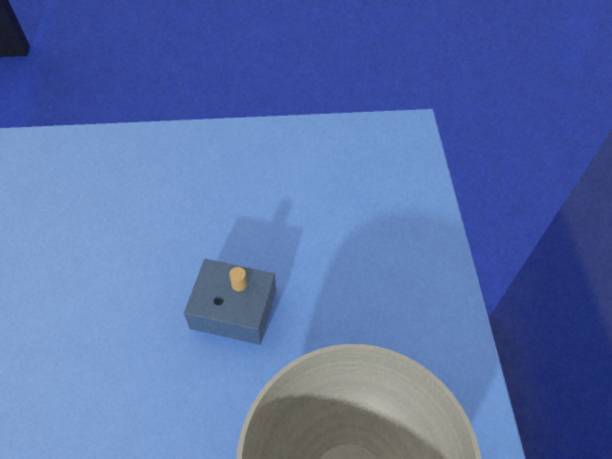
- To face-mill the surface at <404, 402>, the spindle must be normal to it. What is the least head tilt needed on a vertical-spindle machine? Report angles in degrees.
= 61
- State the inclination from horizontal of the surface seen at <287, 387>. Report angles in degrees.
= 77
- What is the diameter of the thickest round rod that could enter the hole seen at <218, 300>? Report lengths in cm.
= 1
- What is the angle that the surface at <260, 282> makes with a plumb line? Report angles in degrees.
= 90
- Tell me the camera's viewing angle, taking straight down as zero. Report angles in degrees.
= 33
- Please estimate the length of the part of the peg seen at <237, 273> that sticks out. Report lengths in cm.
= 2
